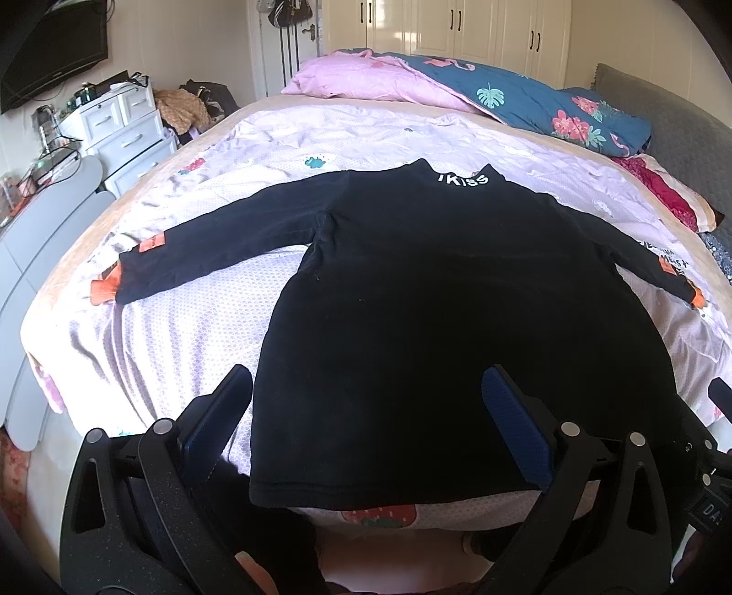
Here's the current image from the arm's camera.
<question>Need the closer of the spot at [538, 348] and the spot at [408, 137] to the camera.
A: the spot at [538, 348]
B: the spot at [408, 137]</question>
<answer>A</answer>
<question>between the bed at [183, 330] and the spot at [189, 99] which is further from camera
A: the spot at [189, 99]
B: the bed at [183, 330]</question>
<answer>A</answer>
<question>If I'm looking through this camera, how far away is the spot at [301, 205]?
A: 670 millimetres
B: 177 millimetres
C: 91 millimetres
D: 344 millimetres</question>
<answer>D</answer>
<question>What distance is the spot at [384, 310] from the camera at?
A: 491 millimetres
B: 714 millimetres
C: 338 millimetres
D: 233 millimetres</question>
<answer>D</answer>
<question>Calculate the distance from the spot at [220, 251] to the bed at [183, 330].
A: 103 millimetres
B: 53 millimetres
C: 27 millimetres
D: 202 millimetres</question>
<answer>A</answer>
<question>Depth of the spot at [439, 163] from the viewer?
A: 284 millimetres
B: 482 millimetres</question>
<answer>B</answer>
